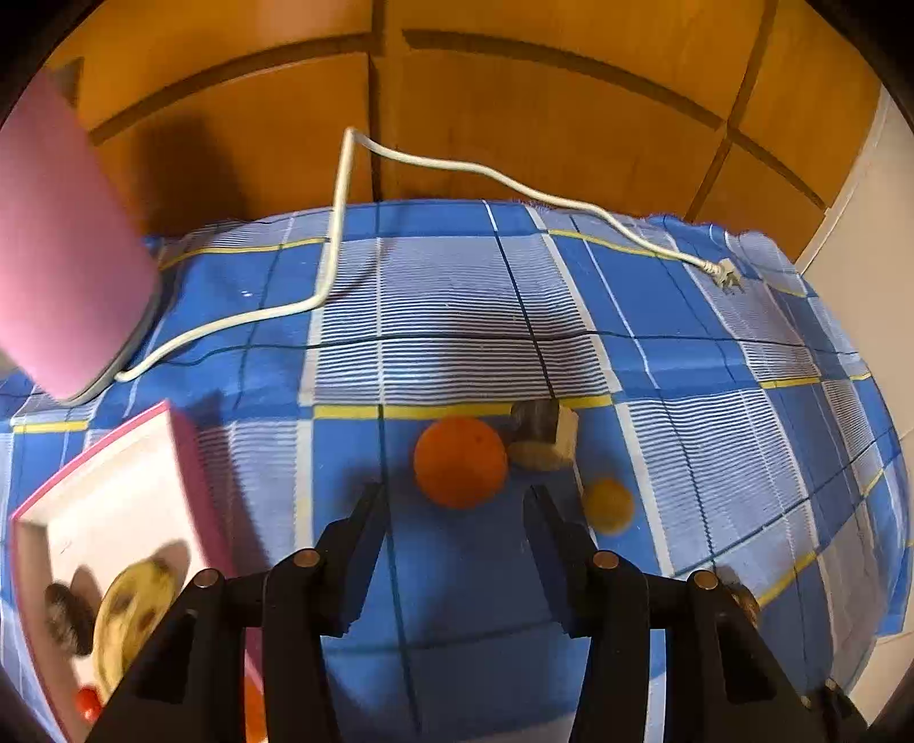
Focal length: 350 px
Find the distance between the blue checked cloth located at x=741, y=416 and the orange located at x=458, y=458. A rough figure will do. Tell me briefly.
Close to 225 millimeters.
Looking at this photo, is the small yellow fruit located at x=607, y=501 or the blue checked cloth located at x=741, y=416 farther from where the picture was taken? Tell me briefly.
That's the blue checked cloth.
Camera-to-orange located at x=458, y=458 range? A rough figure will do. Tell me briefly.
About 132 millimeters from the camera.
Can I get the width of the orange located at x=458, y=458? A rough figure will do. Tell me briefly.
I'd estimate 38 millimeters.
